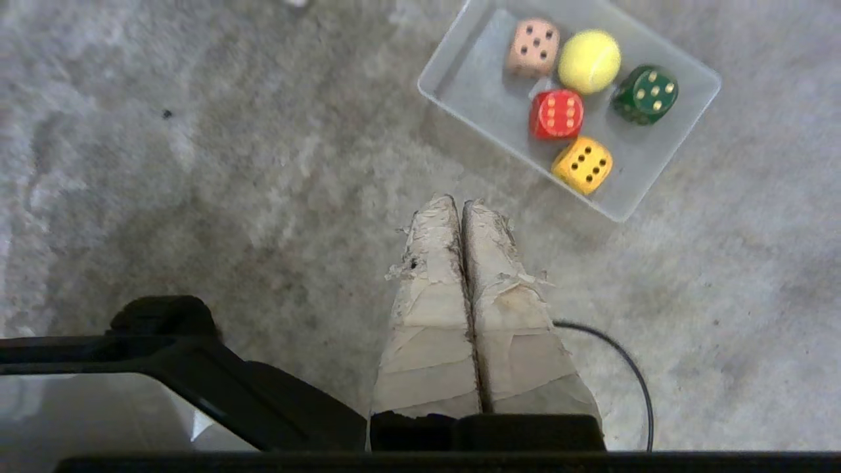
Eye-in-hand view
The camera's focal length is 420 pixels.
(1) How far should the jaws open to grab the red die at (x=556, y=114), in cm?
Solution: about 5.6 cm
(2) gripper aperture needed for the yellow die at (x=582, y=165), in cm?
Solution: about 5.3 cm
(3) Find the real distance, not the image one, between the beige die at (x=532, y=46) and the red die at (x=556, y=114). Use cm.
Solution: about 7.5 cm
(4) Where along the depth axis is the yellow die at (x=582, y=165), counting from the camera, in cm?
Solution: about 45.2 cm
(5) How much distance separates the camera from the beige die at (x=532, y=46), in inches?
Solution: about 17.4 in
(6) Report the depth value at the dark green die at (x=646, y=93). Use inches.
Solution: about 17.3 in
